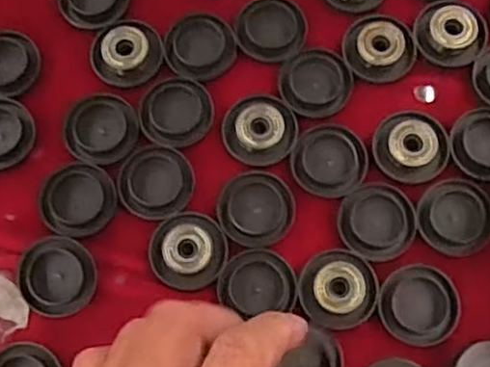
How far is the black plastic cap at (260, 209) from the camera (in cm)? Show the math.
Edges: (215, 209), (295, 209)
True span ≈ 3.4 cm
Span in pixels = 295 - 215 = 80 px
Focal length ≈ 690 px
Depth = focal length × true span / span in pixels = 690 × 3.4 / 80 = 29.3 cm
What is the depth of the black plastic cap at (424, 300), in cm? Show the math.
Edges: (419, 264), (419, 347)
True span ≈ 3.4 cm
Span in pixels = 347 - 264 = 83 px
Depth = focal length × true span / span in pixels = 690 × 3.4 / 83 = 28.3 cm
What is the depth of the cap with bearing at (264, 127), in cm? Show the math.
Edges: (221, 131), (298, 131)
True span ≈ 3.4 cm
Span in pixels = 298 - 221 = 77 px
Depth = focal length × true span / span in pixels = 690 × 3.4 / 77 = 30.5 cm
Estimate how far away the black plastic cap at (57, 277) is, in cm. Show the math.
Edges: (57, 236), (57, 318)
True span ≈ 3.5 cm
Span in pixels = 318 - 236 = 82 px
Depth = focal length × true span / span in pixels = 690 × 3.5 / 82 = 29.5 cm
